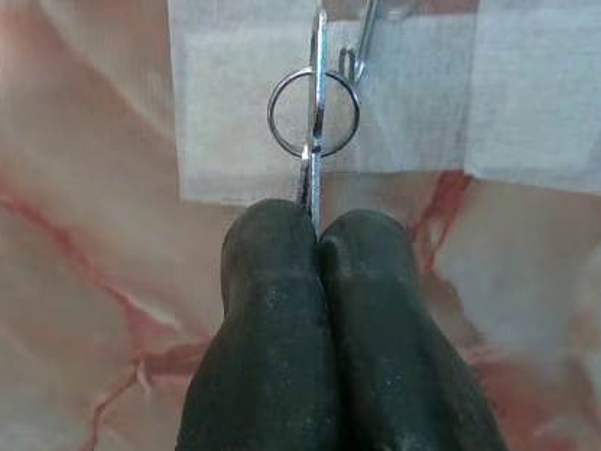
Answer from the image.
sensor-to-point at (367, 373) distance	6.2cm
the point at (549, 328) depth (from camera)	14.6cm
Distance (the point at (278, 258), the point at (387, 240))	2.3cm
